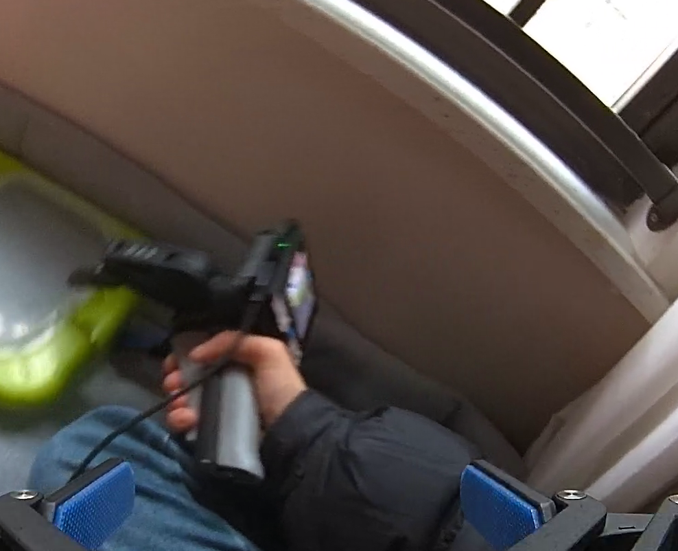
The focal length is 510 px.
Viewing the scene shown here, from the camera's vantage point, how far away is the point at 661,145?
1.459 ft

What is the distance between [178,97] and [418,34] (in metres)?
0.225

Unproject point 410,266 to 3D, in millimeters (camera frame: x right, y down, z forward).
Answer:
(66, -9, 481)

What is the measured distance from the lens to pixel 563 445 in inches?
18.41

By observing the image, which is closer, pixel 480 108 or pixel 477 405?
pixel 480 108

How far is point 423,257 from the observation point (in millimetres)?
473

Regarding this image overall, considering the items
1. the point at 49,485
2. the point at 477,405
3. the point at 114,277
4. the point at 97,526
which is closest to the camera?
the point at 97,526

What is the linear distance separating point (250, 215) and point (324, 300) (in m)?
0.112

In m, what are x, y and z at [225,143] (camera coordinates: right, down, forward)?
(-0.104, -0.124, 0.464)

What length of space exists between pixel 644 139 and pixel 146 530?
54.3cm

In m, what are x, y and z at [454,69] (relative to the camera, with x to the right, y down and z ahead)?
(0.105, -0.185, 0.431)

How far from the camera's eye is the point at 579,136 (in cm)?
43.7

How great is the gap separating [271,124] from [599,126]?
0.290 meters

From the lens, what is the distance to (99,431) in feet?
0.992

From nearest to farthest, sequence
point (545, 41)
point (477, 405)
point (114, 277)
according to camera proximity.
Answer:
point (114, 277) < point (545, 41) < point (477, 405)

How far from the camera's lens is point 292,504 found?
28.7cm

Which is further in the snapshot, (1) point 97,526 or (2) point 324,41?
(2) point 324,41

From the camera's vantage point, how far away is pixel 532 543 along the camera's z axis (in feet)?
0.242

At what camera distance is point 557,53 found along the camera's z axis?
42.8 centimetres

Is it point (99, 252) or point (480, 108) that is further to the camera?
point (99, 252)

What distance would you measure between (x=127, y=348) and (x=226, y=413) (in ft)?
0.627

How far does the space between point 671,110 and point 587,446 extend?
34.4 cm

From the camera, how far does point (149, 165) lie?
496mm
